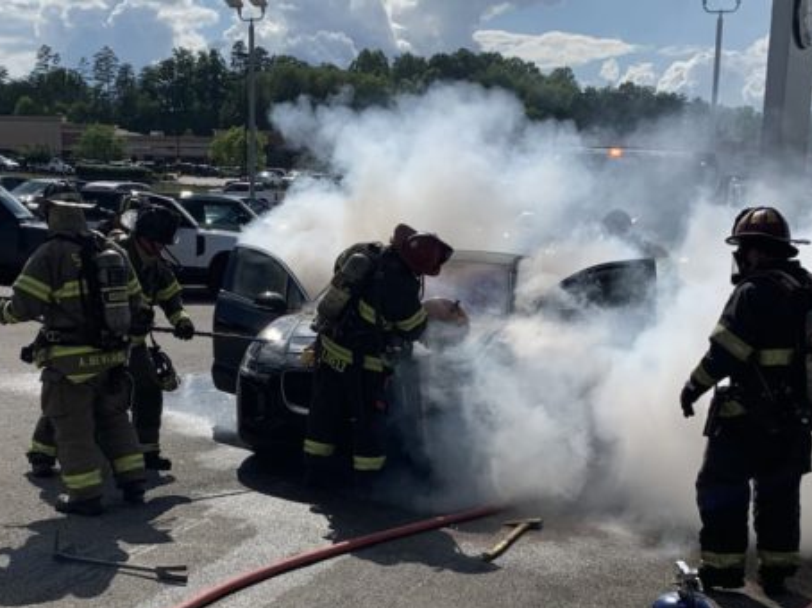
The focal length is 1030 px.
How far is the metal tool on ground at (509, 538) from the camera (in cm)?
546.5
